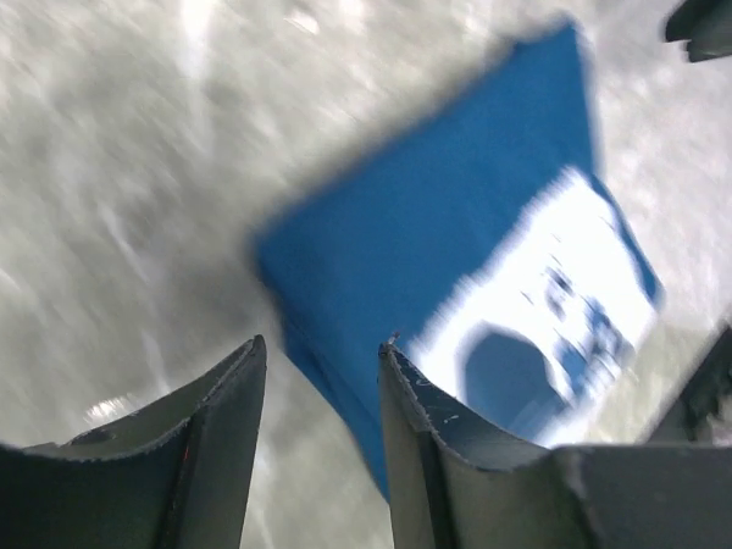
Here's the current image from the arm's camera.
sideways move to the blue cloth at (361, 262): Right by 14 mm.
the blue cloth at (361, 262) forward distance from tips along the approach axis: 57 mm.
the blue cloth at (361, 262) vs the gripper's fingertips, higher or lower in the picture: Higher.
